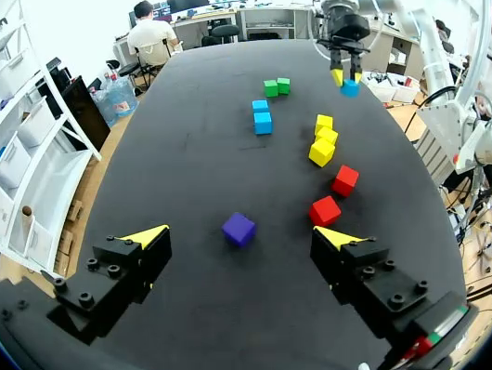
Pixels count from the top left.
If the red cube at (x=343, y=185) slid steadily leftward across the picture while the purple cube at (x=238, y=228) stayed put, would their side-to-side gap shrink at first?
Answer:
Yes
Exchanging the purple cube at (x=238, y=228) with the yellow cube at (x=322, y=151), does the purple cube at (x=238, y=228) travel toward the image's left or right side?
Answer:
Right
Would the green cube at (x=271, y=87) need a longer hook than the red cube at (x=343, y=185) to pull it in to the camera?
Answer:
Yes
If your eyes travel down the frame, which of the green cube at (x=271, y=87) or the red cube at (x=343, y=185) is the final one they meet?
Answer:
The red cube
